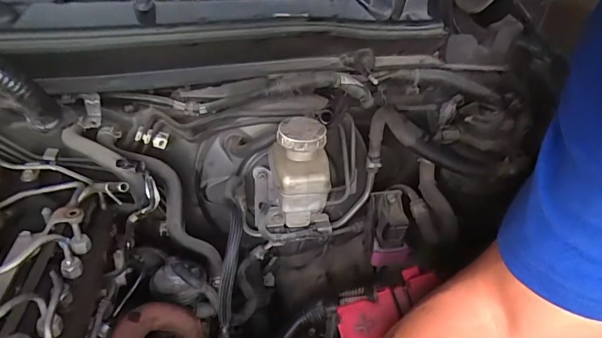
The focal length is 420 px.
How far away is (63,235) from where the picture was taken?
1.312 feet

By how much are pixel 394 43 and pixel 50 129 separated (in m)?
0.44

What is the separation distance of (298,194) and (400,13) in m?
0.32

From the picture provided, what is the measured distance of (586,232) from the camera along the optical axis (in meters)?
0.22

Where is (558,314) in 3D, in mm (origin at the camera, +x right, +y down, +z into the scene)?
(147, 83, 242)

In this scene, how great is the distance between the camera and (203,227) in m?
0.73

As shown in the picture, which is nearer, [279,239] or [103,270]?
[103,270]

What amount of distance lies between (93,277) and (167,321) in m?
0.10

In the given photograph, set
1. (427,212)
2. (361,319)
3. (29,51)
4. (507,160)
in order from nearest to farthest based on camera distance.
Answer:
(361,319) → (29,51) → (507,160) → (427,212)

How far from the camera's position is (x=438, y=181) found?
0.57 meters

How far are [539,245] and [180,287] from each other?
45.3 cm

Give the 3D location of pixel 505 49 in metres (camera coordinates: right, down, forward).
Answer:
(0.293, -0.171, 0.608)

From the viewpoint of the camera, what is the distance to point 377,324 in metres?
0.38

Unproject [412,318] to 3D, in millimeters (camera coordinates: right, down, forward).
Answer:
(81, 108, 307)

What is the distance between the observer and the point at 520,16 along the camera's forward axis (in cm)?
60.8

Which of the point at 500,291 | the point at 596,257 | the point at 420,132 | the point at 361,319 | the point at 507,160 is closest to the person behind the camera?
the point at 596,257

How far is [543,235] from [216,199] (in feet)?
1.44

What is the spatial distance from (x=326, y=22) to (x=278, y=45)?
0.07m

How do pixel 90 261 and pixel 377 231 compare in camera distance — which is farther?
pixel 377 231

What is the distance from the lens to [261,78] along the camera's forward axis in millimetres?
540

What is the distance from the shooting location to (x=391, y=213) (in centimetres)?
58.1

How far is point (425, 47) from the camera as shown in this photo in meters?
0.61

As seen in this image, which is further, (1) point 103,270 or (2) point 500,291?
(1) point 103,270
